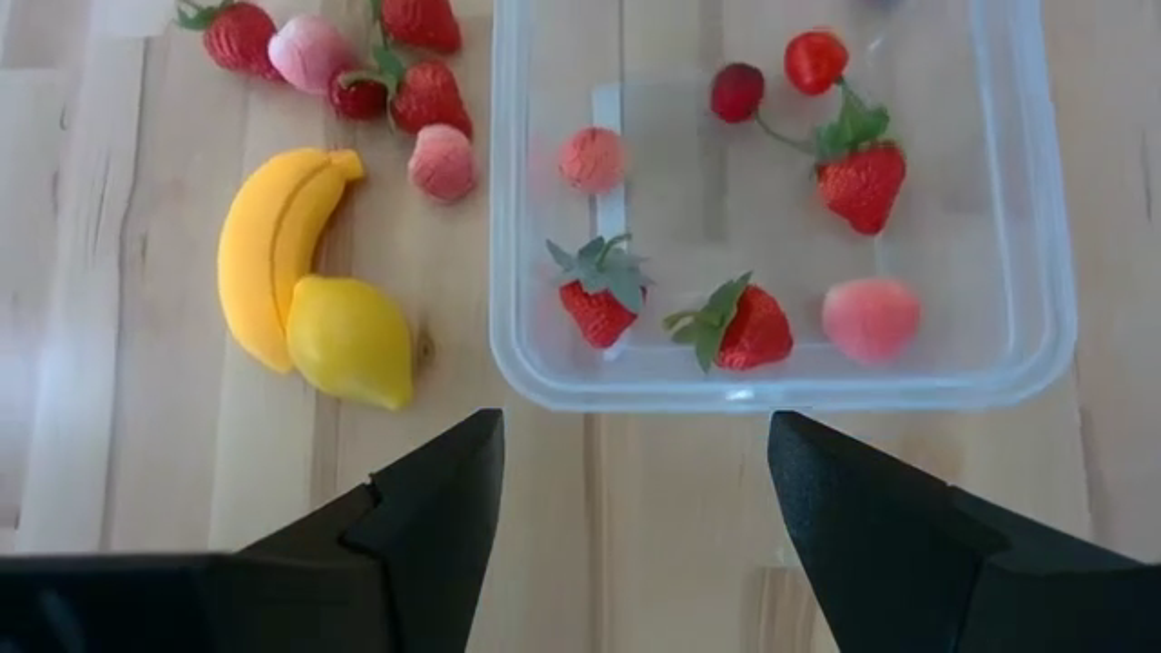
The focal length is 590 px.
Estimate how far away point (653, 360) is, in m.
0.240
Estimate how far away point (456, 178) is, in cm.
24.3
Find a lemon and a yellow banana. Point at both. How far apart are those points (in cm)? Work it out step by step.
Lemon: at (349, 340), depth ≈ 21.9 cm
Yellow banana: at (273, 245), depth ≈ 23.3 cm
Gap in the image plane ≈ 5.2 cm
Depth gap = 23.3 − 21.9 = 1.4 cm
Total distance = √(gap in the image plane² + depth gap²) = √(5.2² + 1.4²) = 5.4 cm
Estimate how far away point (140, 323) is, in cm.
26.2
